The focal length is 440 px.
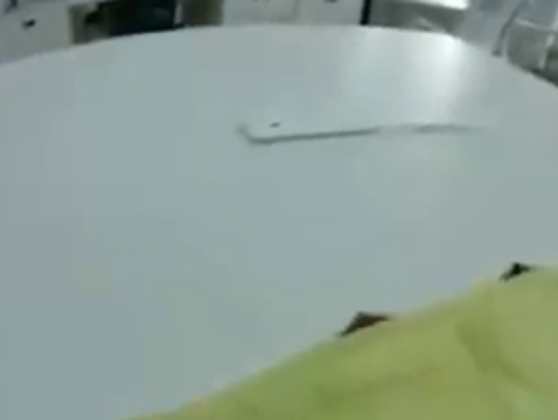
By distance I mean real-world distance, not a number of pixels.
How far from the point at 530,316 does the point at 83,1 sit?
7.414 feet

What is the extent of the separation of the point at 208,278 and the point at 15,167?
0.870ft

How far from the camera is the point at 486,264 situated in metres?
0.272

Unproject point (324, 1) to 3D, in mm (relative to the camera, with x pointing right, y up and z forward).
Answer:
(199, 1162, 2218)

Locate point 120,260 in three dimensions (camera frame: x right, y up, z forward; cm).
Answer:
(-10.1, -2.8, 26.4)

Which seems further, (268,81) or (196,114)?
(268,81)

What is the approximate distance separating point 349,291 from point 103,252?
15.9cm

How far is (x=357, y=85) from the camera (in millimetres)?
580

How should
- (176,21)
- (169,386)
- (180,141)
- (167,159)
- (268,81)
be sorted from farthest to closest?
(176,21) > (268,81) > (180,141) > (167,159) > (169,386)

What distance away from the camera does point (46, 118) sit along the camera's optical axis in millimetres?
475

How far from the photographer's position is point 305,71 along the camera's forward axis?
626mm

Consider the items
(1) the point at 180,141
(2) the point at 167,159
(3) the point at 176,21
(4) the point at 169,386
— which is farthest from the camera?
(3) the point at 176,21

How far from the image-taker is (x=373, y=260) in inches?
10.64

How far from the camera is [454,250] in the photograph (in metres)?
0.283

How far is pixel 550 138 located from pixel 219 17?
2.019 meters

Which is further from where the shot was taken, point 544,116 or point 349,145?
point 544,116

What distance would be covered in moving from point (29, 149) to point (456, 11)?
2.943m

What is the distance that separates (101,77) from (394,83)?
1.412 ft

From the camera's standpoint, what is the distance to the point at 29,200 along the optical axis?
12.66 inches

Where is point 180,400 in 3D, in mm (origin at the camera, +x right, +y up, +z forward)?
(-48, -84, 182)

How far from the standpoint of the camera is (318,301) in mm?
238

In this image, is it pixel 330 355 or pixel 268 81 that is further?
pixel 268 81

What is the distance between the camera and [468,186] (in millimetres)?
363
